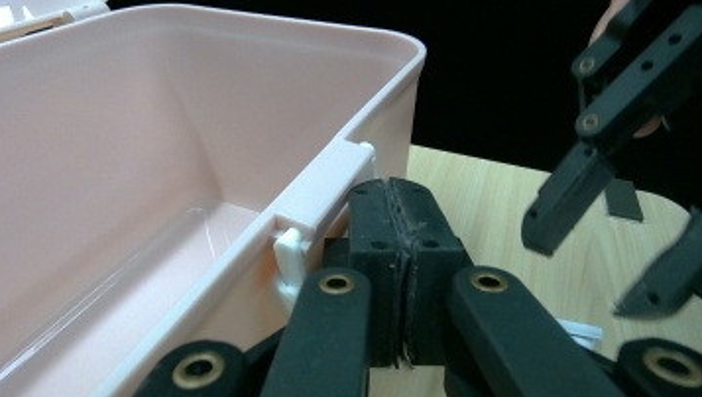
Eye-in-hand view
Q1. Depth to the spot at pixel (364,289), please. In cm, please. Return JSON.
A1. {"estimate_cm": 6.6}

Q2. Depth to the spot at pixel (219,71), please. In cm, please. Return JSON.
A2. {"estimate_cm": 22.5}

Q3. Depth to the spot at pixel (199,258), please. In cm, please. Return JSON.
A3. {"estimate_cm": 24.7}

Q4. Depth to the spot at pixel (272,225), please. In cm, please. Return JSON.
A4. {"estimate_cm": 7.3}

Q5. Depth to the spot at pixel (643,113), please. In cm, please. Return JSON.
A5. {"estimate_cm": 14.7}

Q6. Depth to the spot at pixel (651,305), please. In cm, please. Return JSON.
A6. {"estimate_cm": 12.0}

